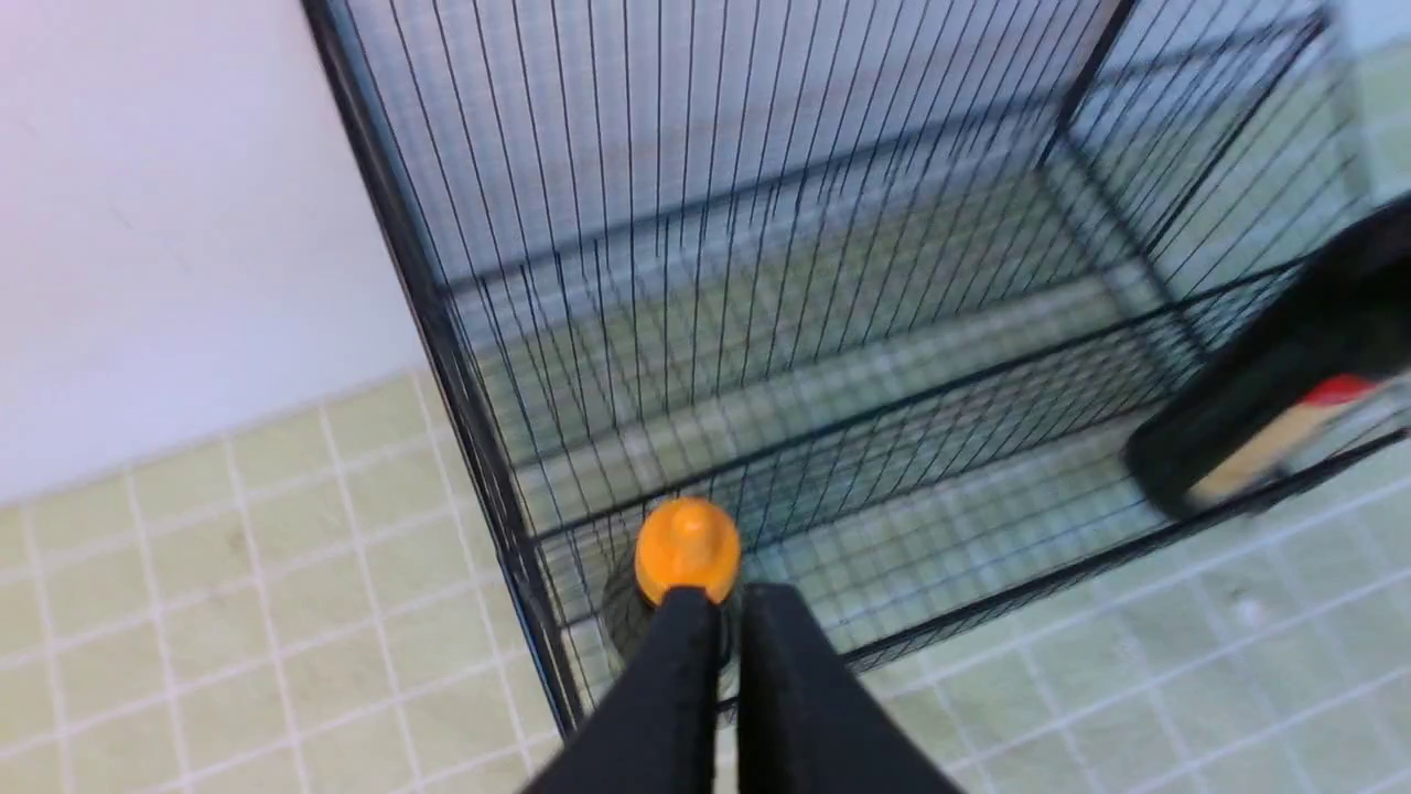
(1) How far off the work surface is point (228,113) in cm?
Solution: 21.0
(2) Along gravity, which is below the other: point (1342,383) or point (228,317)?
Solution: point (228,317)
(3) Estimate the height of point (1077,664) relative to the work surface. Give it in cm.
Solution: 0.0
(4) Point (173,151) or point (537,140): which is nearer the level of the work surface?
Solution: point (537,140)
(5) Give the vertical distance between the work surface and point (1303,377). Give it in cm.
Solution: 17.4
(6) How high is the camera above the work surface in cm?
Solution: 48.0
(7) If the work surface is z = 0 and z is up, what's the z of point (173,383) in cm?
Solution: 5.8
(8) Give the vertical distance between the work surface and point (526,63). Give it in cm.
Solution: 19.3
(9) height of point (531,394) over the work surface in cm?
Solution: 0.0
